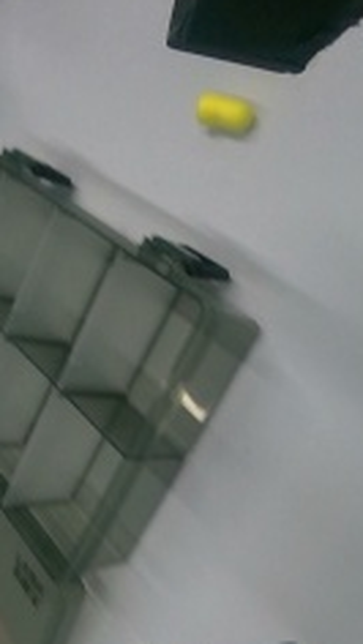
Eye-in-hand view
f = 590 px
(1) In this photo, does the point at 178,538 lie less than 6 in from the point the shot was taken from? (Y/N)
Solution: N
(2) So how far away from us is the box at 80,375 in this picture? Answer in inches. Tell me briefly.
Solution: Maybe 10 in.
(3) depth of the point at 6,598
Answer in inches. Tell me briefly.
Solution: Estimated at 12 in.
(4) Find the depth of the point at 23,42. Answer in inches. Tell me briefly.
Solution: Somewhere near 15 in.
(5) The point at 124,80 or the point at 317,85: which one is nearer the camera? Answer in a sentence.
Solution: The point at 317,85 is nearer.
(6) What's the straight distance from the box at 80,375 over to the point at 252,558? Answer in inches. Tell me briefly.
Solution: Around 4 in, point to point.
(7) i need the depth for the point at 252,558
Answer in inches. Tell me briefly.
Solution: Maybe 9 in.
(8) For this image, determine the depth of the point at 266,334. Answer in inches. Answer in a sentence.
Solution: It's about 9 in away.
